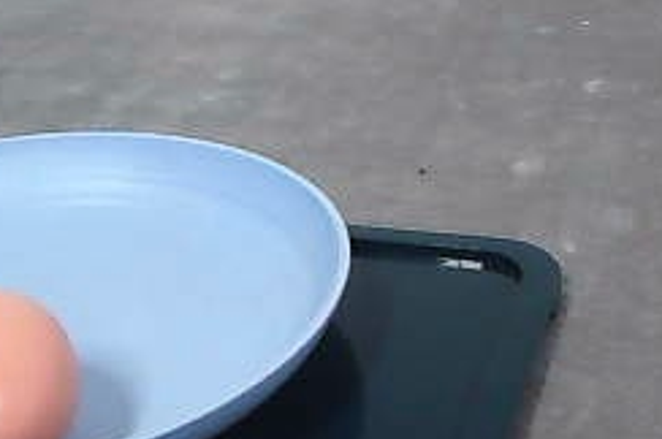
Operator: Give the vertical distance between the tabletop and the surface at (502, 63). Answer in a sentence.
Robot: It's 0.0 cm up.
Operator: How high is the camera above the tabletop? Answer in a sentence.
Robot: It's 21.2 cm up.
